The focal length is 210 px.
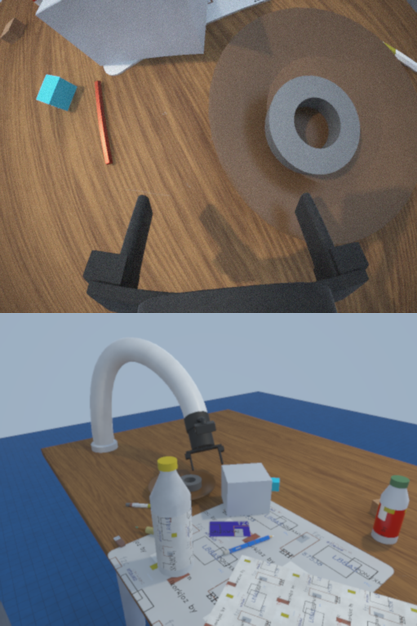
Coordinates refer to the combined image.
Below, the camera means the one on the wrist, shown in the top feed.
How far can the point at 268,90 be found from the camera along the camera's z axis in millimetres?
138

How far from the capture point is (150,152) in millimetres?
150

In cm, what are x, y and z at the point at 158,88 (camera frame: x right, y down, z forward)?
(-4.0, -5.4, 15.4)

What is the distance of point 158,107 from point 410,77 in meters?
0.244

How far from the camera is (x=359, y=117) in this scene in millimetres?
127

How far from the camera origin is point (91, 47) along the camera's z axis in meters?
0.130

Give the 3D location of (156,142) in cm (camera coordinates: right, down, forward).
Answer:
(-3.9, -1.1, 15.0)

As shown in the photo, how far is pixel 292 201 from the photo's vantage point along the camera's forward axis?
12.1 centimetres

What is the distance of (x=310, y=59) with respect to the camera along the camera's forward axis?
0.135m

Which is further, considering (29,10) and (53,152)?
(29,10)

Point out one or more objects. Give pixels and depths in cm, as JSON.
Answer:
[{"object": "plate", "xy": [374, 97], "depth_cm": 12.5}, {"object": "block", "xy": [56, 92], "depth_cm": 14.6}]

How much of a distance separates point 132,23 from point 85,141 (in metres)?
0.108

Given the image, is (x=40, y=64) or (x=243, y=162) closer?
(x=243, y=162)

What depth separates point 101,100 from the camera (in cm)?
15.7

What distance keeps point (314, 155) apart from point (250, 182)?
4.2 cm

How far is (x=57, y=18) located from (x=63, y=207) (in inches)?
6.33

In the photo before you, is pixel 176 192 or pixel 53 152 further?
pixel 53 152

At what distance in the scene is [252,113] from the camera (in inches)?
5.27
